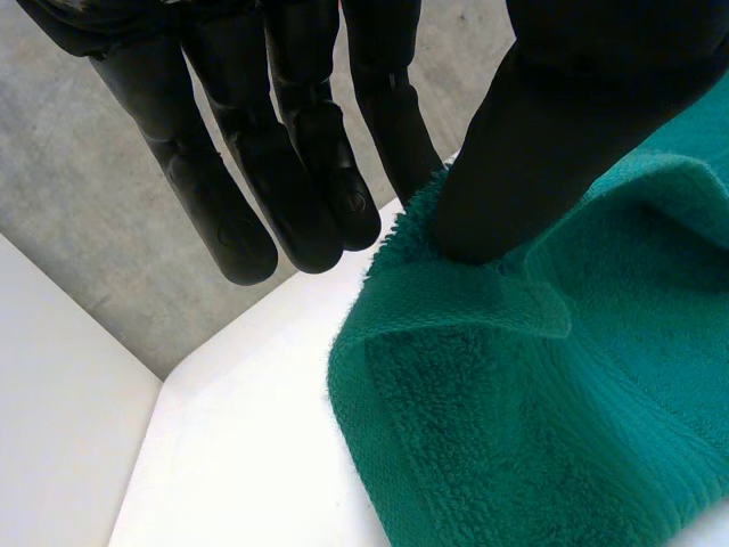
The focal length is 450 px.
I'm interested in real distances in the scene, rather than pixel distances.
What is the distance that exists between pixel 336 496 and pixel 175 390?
15.44 inches

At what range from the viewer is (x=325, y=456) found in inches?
11.82

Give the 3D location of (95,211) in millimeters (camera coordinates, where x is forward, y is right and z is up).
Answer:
(585, -356, 87)

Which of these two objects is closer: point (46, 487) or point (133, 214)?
point (46, 487)

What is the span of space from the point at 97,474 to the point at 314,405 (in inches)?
9.80

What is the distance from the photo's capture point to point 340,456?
292 millimetres

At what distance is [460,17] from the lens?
2.074ft

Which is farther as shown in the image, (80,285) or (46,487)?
(80,285)

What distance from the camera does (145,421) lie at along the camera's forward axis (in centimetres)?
55.3

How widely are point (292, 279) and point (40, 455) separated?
35.6 centimetres

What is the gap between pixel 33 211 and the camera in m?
0.567

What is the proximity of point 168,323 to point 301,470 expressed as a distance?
16.83 inches

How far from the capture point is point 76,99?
0.545 metres

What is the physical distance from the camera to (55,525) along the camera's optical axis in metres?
0.357

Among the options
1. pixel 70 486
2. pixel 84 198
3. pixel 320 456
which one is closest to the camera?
pixel 320 456

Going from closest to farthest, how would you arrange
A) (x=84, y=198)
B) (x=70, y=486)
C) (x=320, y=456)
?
1. (x=320, y=456)
2. (x=70, y=486)
3. (x=84, y=198)

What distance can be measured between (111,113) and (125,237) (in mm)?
159

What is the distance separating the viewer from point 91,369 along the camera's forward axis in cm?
53.4

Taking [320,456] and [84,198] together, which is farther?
[84,198]

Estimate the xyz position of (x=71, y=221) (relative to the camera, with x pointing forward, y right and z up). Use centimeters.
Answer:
(58.1, -38.6, 7.3)

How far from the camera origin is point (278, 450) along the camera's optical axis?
338mm

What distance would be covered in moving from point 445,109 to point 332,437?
525 millimetres

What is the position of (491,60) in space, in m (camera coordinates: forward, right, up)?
(0.661, 0.187, 0.322)
